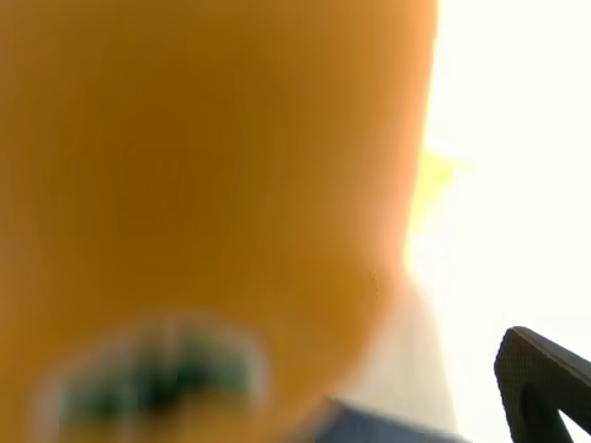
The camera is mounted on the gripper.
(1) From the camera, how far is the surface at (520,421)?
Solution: 8.8cm
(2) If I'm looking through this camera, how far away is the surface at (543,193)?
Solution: 14.8cm
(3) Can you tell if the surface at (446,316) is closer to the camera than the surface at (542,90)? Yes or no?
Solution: Yes
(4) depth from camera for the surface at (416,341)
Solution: 13.5cm
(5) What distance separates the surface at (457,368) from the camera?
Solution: 13.2cm
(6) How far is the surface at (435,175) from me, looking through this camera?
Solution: 15.4cm
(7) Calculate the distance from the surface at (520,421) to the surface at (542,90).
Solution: 13.1cm
